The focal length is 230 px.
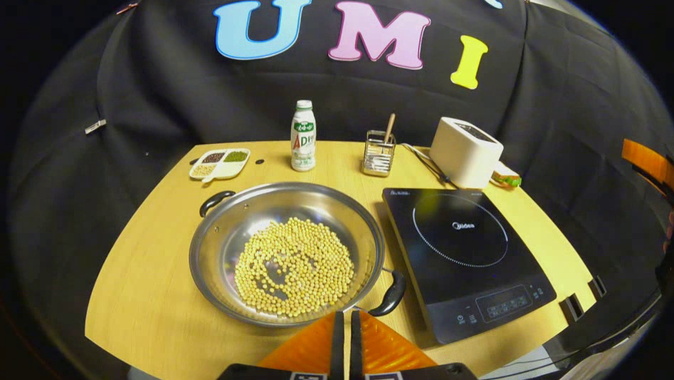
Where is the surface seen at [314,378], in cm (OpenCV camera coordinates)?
(-1.0, 8.3, 5.9)

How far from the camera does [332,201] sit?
39.2 cm

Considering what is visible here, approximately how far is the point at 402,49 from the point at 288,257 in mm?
830

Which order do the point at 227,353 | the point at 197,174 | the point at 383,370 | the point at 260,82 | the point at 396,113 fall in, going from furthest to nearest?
the point at 396,113
the point at 260,82
the point at 197,174
the point at 227,353
the point at 383,370

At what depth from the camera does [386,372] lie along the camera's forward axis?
0.066 m

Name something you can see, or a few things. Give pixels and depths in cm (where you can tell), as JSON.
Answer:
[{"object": "wooden table", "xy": [141, 297]}, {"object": "white toaster", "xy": [464, 152], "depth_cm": 52.3}, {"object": "shallow steel pot", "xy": [287, 251], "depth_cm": 35.3}, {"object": "cable", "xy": [438, 172]}, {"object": "black induction cooktop", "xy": [464, 258], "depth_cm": 30.7}, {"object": "white bottle", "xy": [303, 135], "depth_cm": 53.1}]

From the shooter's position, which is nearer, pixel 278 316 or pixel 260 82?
pixel 278 316

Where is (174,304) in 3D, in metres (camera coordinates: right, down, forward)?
(-0.252, 0.187, 0.237)

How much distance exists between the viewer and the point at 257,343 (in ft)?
0.706

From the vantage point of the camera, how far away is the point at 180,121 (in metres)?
0.653

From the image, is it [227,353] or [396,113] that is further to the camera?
[396,113]

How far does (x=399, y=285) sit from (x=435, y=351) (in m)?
0.129

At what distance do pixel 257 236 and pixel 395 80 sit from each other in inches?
29.55

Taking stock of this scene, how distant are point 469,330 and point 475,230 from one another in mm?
221

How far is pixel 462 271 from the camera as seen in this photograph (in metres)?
0.285

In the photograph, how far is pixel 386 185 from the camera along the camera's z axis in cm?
56.3

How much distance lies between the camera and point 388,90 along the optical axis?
759mm

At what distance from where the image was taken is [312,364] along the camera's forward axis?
0.246 ft
